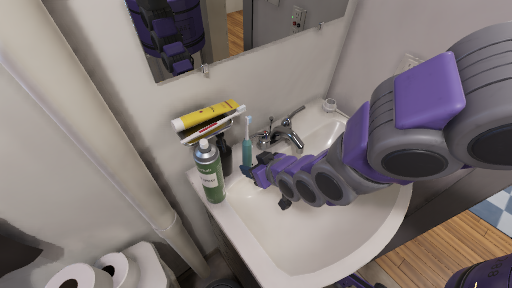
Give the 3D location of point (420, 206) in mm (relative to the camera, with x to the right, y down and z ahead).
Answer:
(662, 252, 886)

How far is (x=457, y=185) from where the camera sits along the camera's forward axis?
2.381 feet

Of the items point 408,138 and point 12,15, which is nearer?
point 408,138

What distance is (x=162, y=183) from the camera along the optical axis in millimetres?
669

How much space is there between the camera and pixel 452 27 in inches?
22.34

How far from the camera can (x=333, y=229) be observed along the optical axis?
2.226ft

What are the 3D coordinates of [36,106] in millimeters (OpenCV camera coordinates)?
(-354, -61, 356)

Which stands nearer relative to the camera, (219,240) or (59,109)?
(59,109)

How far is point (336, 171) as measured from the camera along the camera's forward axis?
0.29m

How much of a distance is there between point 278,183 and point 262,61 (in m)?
0.35

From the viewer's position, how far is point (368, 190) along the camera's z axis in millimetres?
281

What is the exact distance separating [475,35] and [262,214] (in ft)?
2.05

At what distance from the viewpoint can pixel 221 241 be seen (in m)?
1.07

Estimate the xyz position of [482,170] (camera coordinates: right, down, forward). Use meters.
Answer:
(0.669, 0.078, 0.651)

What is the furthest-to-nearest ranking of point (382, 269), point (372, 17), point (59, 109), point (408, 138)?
point (382, 269) > point (372, 17) > point (59, 109) > point (408, 138)

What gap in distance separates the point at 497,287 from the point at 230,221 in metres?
0.54

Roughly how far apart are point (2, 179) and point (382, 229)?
84.1 centimetres

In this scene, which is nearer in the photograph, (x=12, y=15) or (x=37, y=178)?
(x=12, y=15)

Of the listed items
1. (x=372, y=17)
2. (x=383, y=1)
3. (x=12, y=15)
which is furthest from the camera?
(x=372, y=17)

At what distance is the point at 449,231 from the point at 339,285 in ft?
3.13

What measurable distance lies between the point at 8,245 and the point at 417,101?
713mm

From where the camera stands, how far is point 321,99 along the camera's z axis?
96.1 centimetres

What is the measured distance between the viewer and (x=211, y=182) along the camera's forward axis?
0.54 meters
